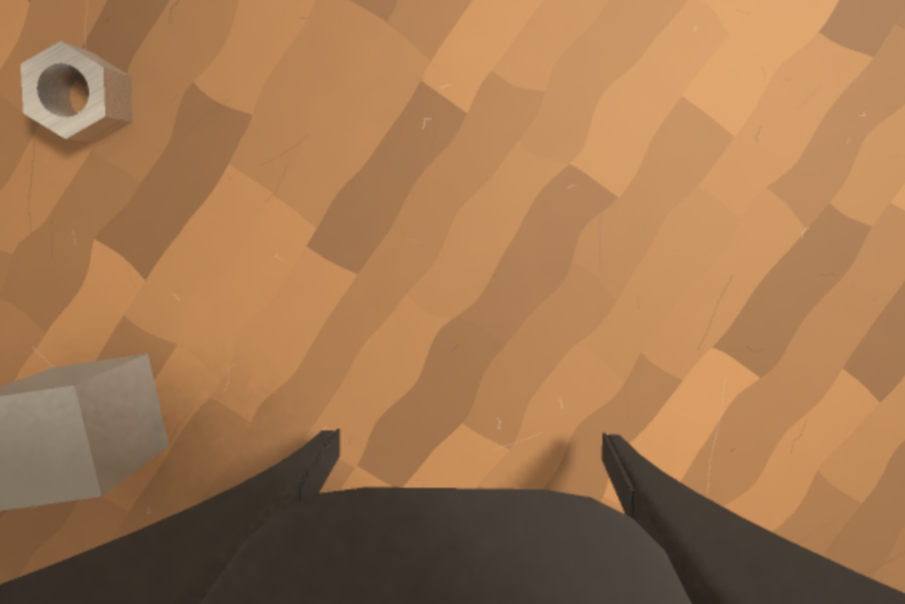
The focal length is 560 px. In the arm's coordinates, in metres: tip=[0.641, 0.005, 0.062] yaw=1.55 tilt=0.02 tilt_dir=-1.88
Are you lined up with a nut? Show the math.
Nut: at (56, 86)
Where the gripper would land: (474, 414)
Error right in the picture ≈ -0.102 m
Error up in the picture ≈ 0.082 m
Picture right, in the arm's axes = (cos(yaw), sin(yaw)) = (cos(1.55), sin(1.55)) = (0.021, 1.000)
Picture up, in the arm's axes = (-sin(yaw), cos(yaw)) = (-1.000, 0.021)
Move = error right × picture right + error up × picture up = -0.102 × (0.021, 1.000) + 0.082 × (-1.000, 0.021) = (-0.084, -0.100) m
Goal = tip + move = (0.641, 0.005) + (-0.084, -0.100) = (0.557, -0.095) m
Length of the move = √((-0.084)² + (-0.100)²) = 0.131 m
Lined up (within 0.02 m)? 0.131 ≥ 0.02, so no
